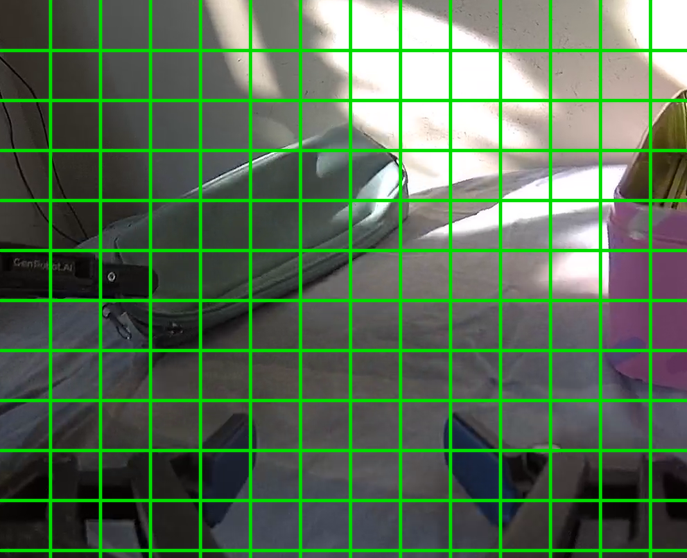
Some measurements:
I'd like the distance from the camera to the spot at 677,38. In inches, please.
13.4
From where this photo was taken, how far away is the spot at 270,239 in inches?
13.6
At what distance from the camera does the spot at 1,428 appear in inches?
11.1
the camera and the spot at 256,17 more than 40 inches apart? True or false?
false
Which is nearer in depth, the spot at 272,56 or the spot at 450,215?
spot at 450,215
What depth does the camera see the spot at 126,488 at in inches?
3.2
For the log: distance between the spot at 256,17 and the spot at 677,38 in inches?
16.3
